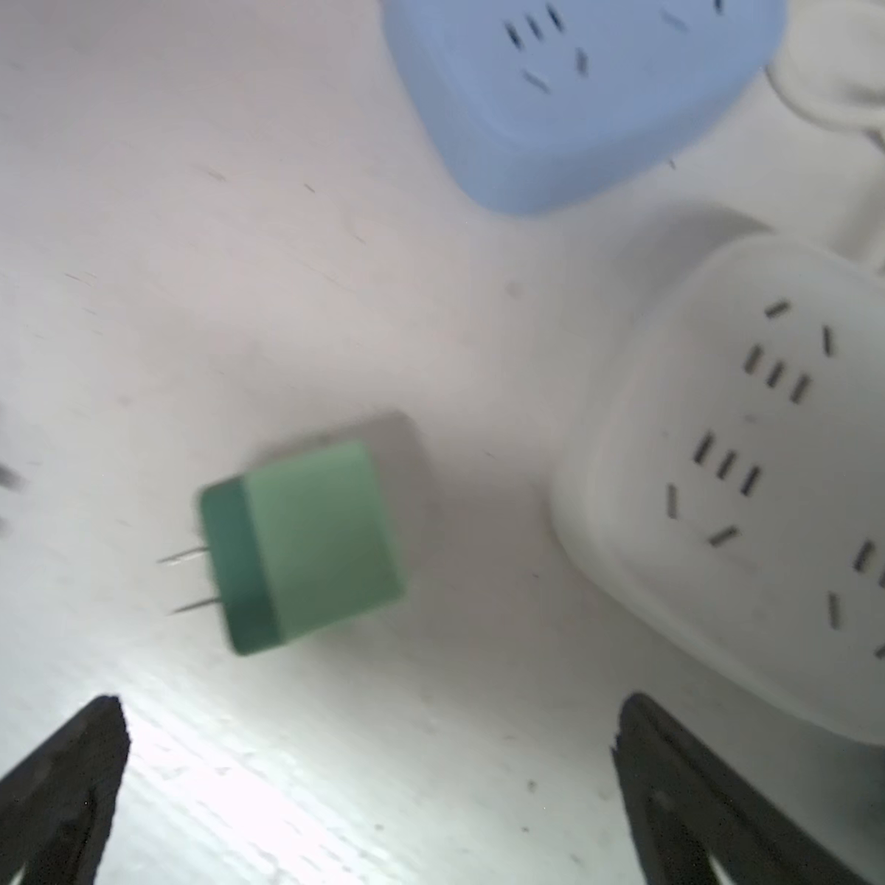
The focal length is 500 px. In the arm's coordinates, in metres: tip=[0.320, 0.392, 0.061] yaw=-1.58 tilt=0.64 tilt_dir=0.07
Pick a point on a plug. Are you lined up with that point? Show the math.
Plug: at (310, 545)
Spot straight below the gripper: (376, 653)
Error right in the picture ~ -0.014 m
Error up in the picture ~ 0.030 m
Picture right, in the arm's axes = (cos(yaw), sin(yaw)) = (cos(-1.58), sin(-1.58)) = (-0.009, -1.000)
Picture up, in the arm's axes = (-sin(yaw), cos(yaw)) = (1.000, -0.009)
Move = error right * picture right + error up * picture up = -0.014 * (-0.009, -1.000) + 0.030 * (1.000, -0.009) = (0.030, 0.014) m
New position = tip + move = (0.320, 0.392) + (0.030, 0.014) = (0.350, 0.406) m
Distance to move = sqrt(0.030**2 + 0.014**2) = 0.033 m
Lined up (within 0.02 m)? 0.033 >= 0.02, so no
